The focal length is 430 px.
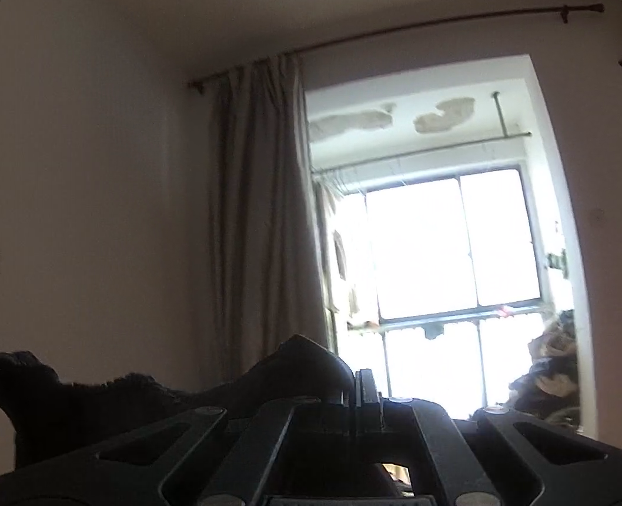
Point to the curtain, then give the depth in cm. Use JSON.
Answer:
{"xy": [260, 205], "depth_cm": 206.0}

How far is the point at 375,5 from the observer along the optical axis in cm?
195.4

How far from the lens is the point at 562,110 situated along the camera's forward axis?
1752 mm

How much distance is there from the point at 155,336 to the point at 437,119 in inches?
101.31

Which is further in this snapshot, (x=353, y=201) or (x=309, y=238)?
(x=353, y=201)

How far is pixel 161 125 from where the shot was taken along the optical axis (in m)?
2.173

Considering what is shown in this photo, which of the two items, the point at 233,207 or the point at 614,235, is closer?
the point at 614,235

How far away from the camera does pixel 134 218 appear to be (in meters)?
1.869

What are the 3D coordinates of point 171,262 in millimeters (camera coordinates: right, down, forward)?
(-686, 43, 2091)

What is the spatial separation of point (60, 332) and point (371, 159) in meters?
2.769

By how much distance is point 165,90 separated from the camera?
223.6 cm

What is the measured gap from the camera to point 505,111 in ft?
9.579

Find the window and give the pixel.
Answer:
(447, 270)

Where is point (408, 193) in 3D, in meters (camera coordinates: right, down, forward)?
(0.780, -0.486, 3.467)

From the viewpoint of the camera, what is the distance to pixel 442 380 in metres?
3.083

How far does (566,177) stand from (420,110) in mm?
1651

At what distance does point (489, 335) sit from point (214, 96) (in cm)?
252.5

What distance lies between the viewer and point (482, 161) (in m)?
3.241

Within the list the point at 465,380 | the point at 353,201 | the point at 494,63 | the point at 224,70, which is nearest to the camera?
the point at 494,63
